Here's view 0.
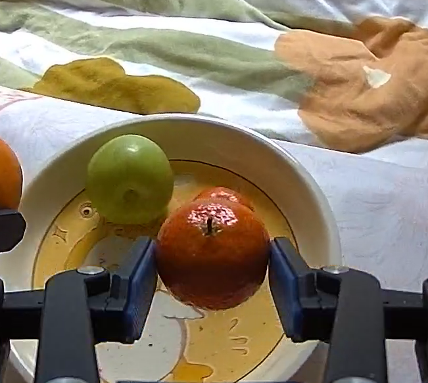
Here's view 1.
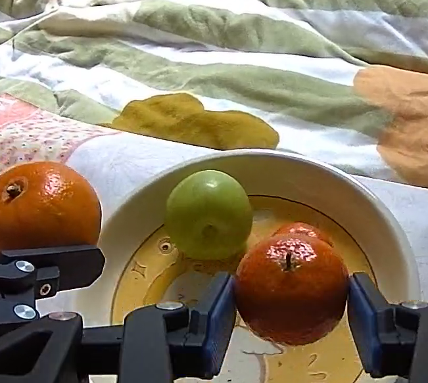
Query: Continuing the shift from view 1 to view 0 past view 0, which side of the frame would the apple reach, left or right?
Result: Left
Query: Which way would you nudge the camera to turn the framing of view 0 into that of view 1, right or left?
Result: Left
